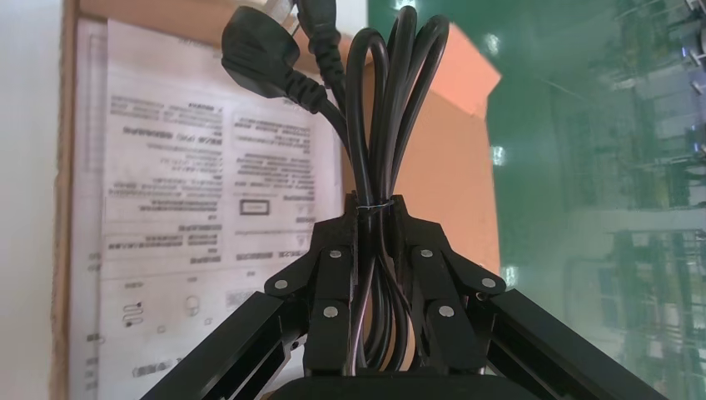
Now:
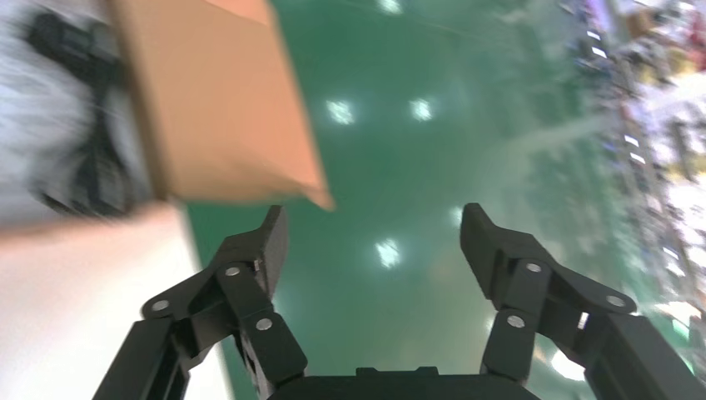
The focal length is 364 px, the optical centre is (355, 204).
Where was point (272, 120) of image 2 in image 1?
[474, 245]
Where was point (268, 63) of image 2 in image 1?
[478, 171]
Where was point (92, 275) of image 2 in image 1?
out of view
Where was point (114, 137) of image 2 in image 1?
hidden
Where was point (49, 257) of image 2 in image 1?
out of view
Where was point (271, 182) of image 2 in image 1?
hidden
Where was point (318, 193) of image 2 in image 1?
hidden
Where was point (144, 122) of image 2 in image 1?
hidden
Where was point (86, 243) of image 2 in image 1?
out of view
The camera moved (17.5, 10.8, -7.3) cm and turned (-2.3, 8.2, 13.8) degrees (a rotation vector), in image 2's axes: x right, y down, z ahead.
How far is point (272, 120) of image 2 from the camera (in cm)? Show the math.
Match in image 1: (474, 245)
Lens distortion: small
Without the rotation = (474, 245) rotated by (2.3, -8.2, -13.8) degrees = (423, 207)
Parallax in x = 423 - 272 = 151 px
Pixels from centre = 423 - 355 = 68 px
Depth = (focal length * move right - pixels from centre * move ahead) / parallax = (364 * 17.5 - 68 * (-7.3)) / 151 = (6370 - (-496.4)) / 151 = 6866.4 / 151 = 45.5 cm
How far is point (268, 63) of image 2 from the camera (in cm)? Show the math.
Match in image 1: (478, 171)
Lens distortion: small
Without the rotation = (478, 171) rotated by (2.3, -8.2, -13.8) degrees = (411, 136)
Parallax in x = 411 - 268 = 143 px
Pixels from centre = 411 - 355 = 56 px
Depth = (focal length * move right - pixels from centre * move ahead) / parallax = (364 * 17.5 - 56 * (-7.3)) / 143 = (6370 - (-408.8)) / 143 = 6778.8 / 143 = 47.4 cm
